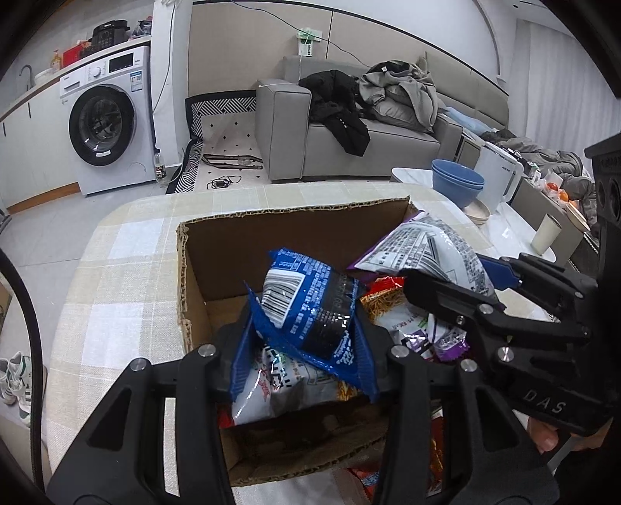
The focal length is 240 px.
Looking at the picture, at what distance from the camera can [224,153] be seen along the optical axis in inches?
77.39

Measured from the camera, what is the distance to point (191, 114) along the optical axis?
1825 mm

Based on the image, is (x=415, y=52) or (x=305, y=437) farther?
(x=415, y=52)

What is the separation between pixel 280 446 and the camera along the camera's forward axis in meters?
0.166

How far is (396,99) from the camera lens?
68.64 inches

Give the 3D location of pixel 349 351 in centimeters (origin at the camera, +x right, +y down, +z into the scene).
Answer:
(2.1, 5.1, 10.5)

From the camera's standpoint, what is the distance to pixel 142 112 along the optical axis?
121.9 cm

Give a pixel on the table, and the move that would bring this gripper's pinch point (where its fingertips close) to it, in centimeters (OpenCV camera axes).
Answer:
(117, 271), offset (-29.3, 0.7, 15.5)

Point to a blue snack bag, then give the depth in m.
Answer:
(311, 307), 0.112 m

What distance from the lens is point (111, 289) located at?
0.260 metres

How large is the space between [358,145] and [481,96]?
9.830 ft

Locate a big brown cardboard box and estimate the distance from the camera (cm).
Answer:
[295, 228], 22.7 cm

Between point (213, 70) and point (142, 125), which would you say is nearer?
point (142, 125)

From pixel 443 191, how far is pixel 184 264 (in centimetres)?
82.2

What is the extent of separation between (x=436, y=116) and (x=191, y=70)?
2.360 meters

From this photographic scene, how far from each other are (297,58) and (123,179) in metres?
1.829

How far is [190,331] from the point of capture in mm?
142

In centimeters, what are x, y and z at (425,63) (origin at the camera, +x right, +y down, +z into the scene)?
(145.4, -219.0, 198.5)

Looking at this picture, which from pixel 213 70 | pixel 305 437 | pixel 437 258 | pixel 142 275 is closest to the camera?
pixel 437 258

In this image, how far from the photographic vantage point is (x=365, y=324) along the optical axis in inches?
3.91
